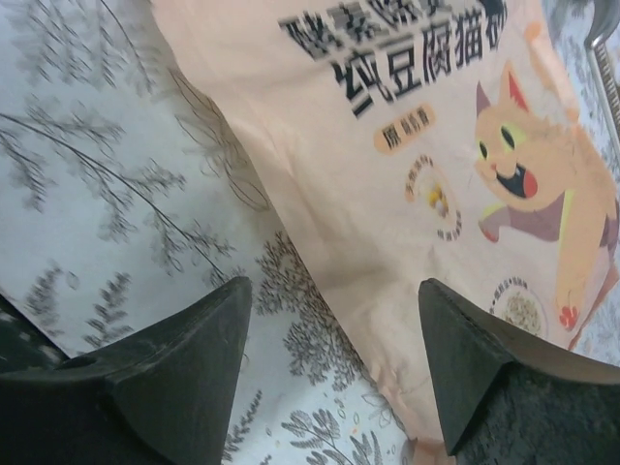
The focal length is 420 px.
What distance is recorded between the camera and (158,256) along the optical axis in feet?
0.502

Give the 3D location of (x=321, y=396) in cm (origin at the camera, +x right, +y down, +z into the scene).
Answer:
(0.5, 7.5, 19.1)

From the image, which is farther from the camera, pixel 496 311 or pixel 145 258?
pixel 496 311

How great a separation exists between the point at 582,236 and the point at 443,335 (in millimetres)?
175

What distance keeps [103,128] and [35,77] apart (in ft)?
0.074

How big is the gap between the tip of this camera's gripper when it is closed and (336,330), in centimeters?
5.7

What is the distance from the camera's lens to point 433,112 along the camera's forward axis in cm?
19.1

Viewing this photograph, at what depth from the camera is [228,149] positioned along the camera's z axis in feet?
0.558

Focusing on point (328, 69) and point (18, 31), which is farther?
point (328, 69)

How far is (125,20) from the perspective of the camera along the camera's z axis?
0.150m

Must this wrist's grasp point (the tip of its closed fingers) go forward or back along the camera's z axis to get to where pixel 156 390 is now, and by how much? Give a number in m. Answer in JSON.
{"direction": "back", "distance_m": 0.073}

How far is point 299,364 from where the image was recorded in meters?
0.185

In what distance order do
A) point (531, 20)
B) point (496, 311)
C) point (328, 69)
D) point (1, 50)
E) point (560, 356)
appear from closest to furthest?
1. point (560, 356)
2. point (1, 50)
3. point (328, 69)
4. point (496, 311)
5. point (531, 20)

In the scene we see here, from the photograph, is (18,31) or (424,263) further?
(424,263)

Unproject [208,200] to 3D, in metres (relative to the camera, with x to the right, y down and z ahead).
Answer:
(-0.039, -0.012, 0.165)

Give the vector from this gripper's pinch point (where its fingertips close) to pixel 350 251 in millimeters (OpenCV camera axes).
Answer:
(7, -13, 12)

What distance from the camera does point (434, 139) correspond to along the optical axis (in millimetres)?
187

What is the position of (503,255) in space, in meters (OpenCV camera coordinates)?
(0.094, 0.011, 0.198)

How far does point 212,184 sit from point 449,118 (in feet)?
0.377

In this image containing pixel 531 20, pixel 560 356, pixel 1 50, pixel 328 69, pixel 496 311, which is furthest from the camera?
pixel 531 20

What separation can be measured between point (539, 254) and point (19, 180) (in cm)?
22.6

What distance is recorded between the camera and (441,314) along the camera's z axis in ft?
0.385

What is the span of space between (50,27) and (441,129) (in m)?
0.154

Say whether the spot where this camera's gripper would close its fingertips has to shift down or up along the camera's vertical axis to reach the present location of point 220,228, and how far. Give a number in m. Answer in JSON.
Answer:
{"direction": "up", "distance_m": 0.022}

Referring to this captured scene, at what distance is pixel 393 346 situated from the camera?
179mm

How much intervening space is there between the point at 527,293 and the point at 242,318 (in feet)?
0.470

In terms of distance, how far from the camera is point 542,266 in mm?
213
